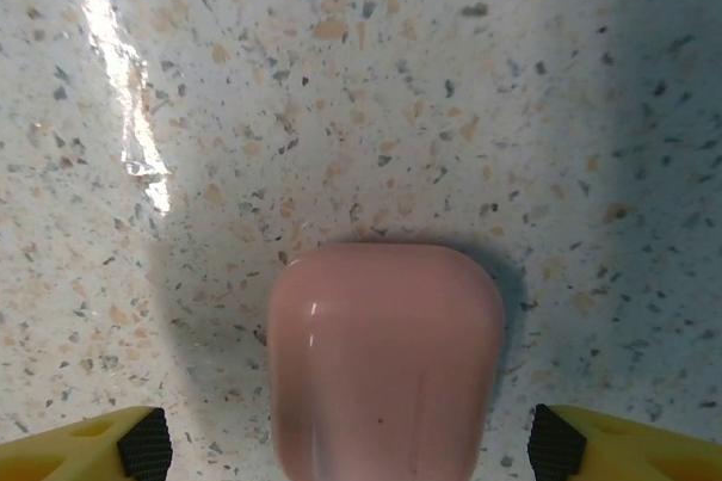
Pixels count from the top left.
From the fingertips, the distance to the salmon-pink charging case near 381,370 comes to 1.8 cm.
